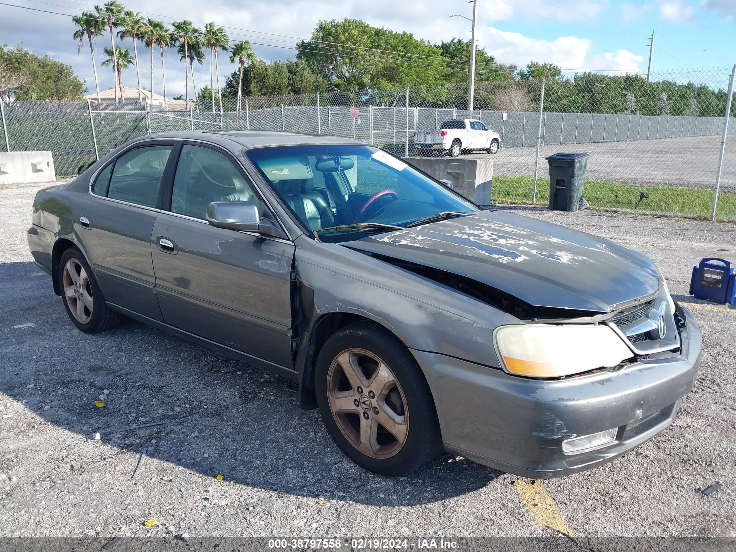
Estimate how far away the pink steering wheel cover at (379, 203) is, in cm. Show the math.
Endpoints: (355, 221), (393, 190)
Real size ≈ 30.3 cm
Size in pixels = sqrt((393 - 355)^2 + (221 - 190)^2) = 49 px
Focal length ≈ 610 px
Distance from the camera = focal length * real size / size in pixels = 610 * 30.3 / 49 = 377.2 cm
